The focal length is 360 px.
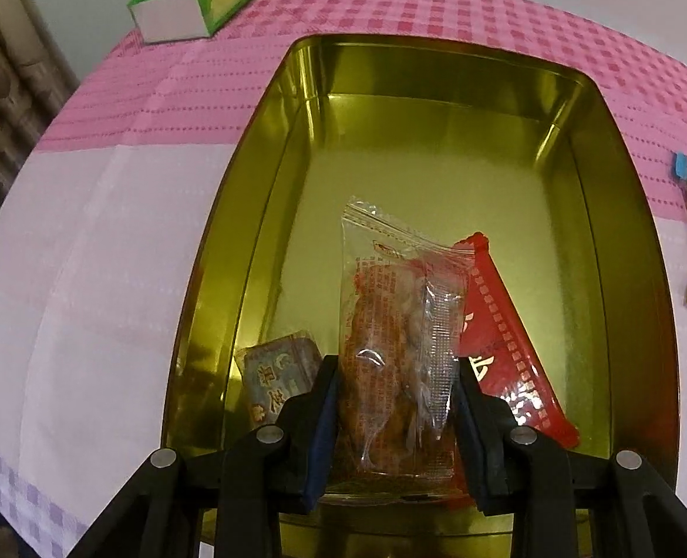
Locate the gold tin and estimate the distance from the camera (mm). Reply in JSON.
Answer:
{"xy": [646, 298], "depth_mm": 111}

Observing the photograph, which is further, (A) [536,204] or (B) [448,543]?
(A) [536,204]

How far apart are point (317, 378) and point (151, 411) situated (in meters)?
0.102

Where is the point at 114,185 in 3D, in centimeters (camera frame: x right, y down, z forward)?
(-15.8, -6.1, 20.5)

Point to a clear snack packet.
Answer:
(393, 345)

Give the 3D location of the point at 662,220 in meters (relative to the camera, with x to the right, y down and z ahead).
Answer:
(0.203, -0.037, 0.163)

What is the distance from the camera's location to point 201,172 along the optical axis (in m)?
0.199

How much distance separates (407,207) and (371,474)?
0.126m

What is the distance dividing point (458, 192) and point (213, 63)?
9.00 inches

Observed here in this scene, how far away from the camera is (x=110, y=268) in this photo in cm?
18.0

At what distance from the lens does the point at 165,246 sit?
18.1cm

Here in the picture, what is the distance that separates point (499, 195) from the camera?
0.573 feet

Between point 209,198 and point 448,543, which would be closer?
point 448,543

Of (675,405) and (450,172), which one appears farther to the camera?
(450,172)

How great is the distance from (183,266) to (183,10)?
0.841 feet

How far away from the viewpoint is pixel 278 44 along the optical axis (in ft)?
0.821

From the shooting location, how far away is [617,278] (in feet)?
0.447

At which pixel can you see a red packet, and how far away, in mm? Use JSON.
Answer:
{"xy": [505, 362], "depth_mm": 130}

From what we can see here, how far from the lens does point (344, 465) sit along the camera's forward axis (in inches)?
3.78

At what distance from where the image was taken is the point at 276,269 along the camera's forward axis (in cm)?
16.6
